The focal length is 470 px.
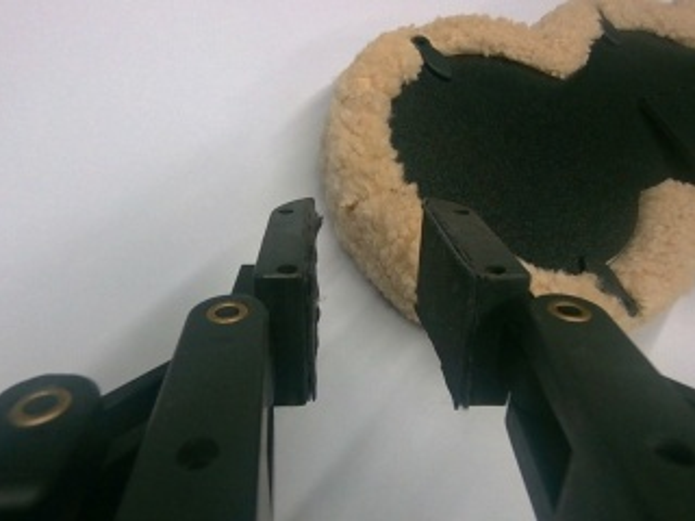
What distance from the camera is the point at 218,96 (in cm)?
18.4

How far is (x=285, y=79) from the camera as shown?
19.6 centimetres

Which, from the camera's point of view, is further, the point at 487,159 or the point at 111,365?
the point at 487,159

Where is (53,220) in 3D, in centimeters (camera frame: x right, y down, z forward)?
(-9.3, -1.3, 14.6)

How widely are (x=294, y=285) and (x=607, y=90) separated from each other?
174mm

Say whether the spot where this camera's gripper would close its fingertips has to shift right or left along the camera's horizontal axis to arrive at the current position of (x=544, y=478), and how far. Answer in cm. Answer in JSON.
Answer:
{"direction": "right", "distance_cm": 2.6}

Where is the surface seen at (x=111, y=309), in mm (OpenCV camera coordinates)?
(-70, 14, 138)

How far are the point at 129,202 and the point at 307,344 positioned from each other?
0.102 meters

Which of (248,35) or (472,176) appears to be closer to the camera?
(472,176)

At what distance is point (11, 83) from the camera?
166mm

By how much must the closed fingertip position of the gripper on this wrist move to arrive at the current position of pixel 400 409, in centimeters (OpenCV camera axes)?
(1.3, 5.0, 3.6)

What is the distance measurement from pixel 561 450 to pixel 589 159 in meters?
0.138

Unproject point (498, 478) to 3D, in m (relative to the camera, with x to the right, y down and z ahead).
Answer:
(0.045, 0.065, 0.140)

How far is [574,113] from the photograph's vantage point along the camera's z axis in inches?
7.14

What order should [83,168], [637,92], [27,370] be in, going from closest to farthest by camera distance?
[27,370] → [83,168] → [637,92]

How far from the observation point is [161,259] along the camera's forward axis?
149 millimetres

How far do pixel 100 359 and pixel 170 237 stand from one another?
4.3cm

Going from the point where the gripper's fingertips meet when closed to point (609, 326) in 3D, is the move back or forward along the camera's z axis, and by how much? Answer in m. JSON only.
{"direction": "back", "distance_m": 0.036}

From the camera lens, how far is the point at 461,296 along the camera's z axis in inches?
3.34

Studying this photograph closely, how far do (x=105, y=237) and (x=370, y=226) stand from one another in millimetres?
84

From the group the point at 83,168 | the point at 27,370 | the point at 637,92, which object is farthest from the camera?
the point at 637,92

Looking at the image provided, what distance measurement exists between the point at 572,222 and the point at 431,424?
3.18 inches

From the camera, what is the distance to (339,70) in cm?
20.6

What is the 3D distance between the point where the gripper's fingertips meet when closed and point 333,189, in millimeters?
48

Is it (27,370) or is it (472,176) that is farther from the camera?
(472,176)

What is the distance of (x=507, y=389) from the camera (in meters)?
0.083

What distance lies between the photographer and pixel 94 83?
17.4cm
